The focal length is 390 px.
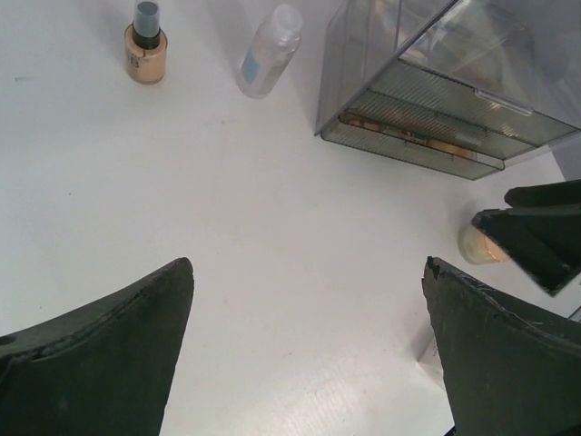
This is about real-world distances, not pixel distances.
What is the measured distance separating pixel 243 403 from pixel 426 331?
0.23 meters

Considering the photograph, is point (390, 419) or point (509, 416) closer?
point (509, 416)

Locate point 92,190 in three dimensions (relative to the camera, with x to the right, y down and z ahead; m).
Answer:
(-0.182, -0.025, 0.367)

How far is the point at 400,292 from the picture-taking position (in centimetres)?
46.1

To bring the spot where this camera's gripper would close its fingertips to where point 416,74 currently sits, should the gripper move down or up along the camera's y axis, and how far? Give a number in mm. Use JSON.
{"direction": "up", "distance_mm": 143}

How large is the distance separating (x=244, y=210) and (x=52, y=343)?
0.34 metres

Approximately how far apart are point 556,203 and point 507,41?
172mm

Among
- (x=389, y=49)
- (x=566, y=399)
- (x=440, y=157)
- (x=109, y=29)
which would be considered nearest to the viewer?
(x=566, y=399)

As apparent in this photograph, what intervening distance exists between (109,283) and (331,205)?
241 mm

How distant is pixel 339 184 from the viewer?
0.46 metres

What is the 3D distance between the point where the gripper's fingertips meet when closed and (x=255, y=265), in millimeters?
262

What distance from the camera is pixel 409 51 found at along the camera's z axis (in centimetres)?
31.7

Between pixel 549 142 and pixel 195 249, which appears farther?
pixel 549 142

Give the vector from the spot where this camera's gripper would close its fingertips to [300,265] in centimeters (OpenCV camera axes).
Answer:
(0.4, 3.3, 27.4)

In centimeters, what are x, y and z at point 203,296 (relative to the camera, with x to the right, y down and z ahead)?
(-8.3, 7.6, 38.3)

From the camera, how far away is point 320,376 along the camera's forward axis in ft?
1.33

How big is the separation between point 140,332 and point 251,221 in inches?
12.19

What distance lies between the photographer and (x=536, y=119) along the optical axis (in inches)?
15.03

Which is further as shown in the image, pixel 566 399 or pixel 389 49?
pixel 389 49

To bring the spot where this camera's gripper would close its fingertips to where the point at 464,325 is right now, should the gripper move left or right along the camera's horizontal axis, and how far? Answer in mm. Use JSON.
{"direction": "right", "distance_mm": 42}

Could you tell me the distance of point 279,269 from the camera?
41.4 cm

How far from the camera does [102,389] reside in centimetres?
8.7

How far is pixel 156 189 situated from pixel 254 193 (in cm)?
9.8

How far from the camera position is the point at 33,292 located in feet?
1.10

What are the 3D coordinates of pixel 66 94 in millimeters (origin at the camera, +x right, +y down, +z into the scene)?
(-210, -116, 376)

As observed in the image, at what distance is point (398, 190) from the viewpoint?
1.602 feet

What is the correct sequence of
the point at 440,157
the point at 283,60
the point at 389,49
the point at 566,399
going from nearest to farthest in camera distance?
1. the point at 566,399
2. the point at 389,49
3. the point at 283,60
4. the point at 440,157
